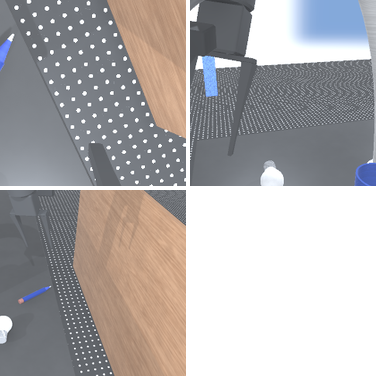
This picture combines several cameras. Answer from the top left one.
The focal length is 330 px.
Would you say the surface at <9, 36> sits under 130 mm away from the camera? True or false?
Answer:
False
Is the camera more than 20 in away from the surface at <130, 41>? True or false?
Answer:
True
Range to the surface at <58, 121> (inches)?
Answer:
12.9 in
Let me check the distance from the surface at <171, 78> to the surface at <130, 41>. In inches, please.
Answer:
6.8 in
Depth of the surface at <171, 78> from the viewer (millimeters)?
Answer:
869 mm
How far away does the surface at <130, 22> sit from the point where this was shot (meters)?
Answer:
0.921 m
